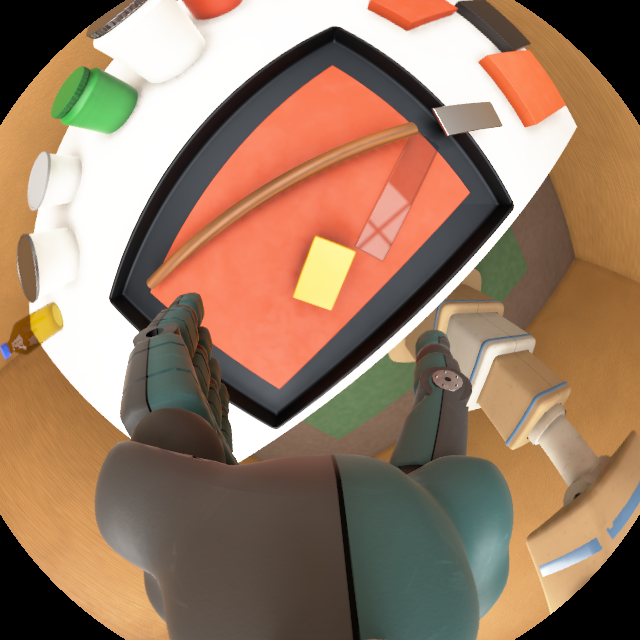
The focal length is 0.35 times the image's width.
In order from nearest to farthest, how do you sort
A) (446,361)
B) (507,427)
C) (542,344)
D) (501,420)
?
(446,361), (507,427), (501,420), (542,344)

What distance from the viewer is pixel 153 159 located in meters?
0.247

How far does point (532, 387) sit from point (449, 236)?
42.8 centimetres

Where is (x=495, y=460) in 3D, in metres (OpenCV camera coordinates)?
(1.127, 0.902, 0.934)

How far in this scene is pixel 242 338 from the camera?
371 millimetres

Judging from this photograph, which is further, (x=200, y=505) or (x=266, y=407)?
(x=266, y=407)

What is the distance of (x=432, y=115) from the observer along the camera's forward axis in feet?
0.745

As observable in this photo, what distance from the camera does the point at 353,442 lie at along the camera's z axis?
5.466 feet

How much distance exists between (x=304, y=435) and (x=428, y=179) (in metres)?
1.763

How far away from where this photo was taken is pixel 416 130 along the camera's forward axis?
0.210 metres

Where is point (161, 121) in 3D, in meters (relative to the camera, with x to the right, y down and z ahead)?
(-0.282, -0.354, 0.216)

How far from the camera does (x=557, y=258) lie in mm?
1055

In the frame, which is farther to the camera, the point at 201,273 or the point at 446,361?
the point at 201,273

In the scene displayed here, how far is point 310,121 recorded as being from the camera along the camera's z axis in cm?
23.5

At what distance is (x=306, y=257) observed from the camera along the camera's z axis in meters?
0.314

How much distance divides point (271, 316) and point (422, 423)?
0.302 m

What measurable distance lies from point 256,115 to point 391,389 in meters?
1.536

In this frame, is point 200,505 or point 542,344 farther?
point 542,344

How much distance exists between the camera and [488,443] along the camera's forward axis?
1.059 meters

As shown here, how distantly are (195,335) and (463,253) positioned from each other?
38.0cm

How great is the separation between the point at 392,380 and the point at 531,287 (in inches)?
51.59

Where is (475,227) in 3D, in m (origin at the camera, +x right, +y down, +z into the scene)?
(0.273, -0.162, 0.307)

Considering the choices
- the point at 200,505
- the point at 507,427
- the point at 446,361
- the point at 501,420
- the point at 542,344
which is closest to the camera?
the point at 200,505
